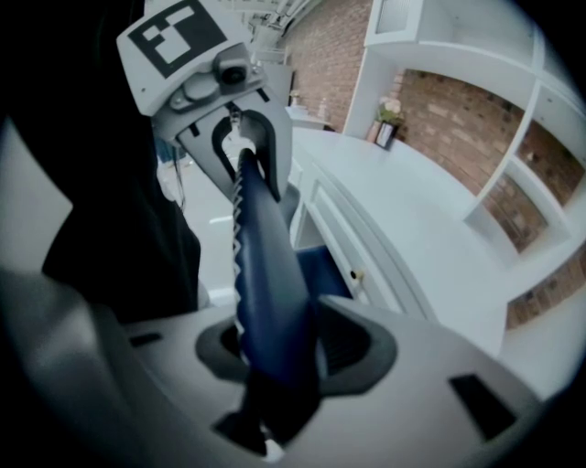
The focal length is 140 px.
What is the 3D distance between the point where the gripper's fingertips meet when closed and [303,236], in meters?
0.528

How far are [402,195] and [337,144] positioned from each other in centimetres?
34.5

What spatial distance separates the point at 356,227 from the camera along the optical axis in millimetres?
245

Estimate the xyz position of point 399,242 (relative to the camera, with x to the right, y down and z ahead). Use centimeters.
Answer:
(15.2, 1.6, 17.8)

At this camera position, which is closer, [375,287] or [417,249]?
[417,249]

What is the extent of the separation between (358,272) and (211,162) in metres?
0.272

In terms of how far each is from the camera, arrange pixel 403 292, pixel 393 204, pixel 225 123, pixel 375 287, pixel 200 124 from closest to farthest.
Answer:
pixel 200 124 → pixel 225 123 → pixel 403 292 → pixel 375 287 → pixel 393 204

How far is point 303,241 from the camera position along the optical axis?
668mm

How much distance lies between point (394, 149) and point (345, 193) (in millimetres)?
668

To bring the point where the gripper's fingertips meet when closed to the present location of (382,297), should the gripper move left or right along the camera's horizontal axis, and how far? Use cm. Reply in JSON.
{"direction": "right", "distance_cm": 14.9}

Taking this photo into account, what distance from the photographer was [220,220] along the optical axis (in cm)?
115.5

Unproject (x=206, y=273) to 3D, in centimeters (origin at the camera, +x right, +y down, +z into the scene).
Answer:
(-65.8, 29.9, 84.4)

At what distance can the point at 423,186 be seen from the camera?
15.31 inches

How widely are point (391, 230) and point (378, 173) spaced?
25.3cm

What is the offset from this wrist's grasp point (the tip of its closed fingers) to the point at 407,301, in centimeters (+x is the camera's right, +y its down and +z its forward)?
(16.3, 4.6, 4.6)

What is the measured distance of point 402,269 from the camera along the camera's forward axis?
0.161m

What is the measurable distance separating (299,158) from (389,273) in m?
0.444

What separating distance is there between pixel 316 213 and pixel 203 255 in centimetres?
97.6

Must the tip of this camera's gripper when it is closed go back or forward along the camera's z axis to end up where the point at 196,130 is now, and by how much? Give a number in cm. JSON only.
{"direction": "back", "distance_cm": 2.4}

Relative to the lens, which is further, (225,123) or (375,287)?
(375,287)

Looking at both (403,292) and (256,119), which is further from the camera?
(403,292)

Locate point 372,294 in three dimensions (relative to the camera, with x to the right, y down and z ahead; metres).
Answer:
(0.136, 0.117, 0.223)

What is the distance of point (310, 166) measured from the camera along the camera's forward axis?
37.6cm

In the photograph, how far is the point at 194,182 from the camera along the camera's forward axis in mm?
1461

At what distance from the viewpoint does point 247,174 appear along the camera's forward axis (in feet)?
0.403

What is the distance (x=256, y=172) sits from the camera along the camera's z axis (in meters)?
0.130

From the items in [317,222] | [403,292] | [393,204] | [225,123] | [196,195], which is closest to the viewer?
[225,123]
